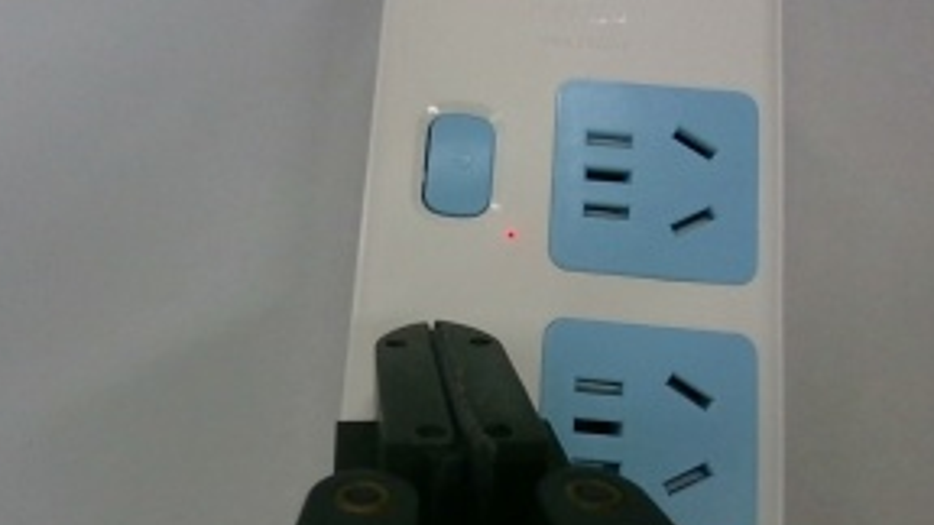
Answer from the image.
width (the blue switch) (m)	0.011
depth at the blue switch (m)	0.123
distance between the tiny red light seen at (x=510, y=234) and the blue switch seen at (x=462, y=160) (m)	0.016
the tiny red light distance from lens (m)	0.120
